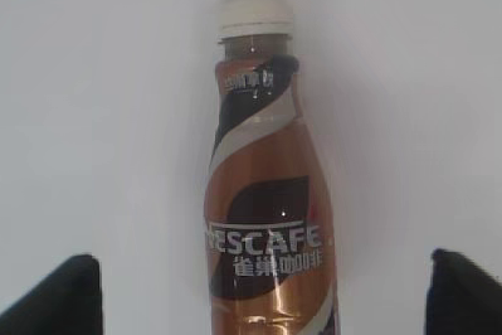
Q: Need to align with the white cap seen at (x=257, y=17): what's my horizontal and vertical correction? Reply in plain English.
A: Adjust 0.2cm to the left and 2.5cm up.
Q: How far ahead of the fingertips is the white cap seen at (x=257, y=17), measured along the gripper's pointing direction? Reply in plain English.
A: 16.2cm ahead.
